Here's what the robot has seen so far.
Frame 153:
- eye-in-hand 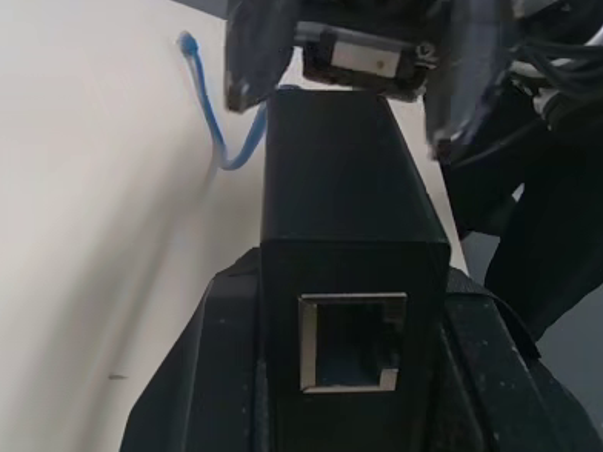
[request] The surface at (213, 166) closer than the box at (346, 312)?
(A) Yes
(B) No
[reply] B
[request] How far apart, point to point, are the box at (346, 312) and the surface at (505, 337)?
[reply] 0.020 m
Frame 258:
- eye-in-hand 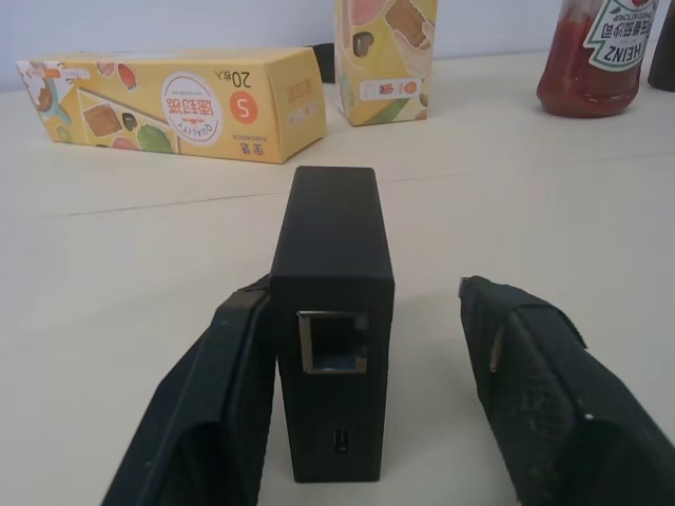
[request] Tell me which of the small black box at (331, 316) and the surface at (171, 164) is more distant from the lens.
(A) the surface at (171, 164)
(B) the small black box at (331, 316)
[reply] A
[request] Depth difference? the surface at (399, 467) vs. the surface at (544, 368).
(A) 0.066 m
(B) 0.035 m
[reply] B
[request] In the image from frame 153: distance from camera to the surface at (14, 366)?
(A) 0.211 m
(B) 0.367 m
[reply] A
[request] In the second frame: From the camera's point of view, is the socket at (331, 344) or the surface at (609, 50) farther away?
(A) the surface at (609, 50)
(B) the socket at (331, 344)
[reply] A
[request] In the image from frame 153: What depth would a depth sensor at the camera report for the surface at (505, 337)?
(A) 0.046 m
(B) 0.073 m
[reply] B
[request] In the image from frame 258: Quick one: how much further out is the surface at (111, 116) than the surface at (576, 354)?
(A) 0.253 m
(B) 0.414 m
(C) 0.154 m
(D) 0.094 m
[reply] A
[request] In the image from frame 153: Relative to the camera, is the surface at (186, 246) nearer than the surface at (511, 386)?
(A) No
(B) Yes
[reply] A
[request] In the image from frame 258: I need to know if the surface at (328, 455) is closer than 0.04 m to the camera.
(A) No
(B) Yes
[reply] A
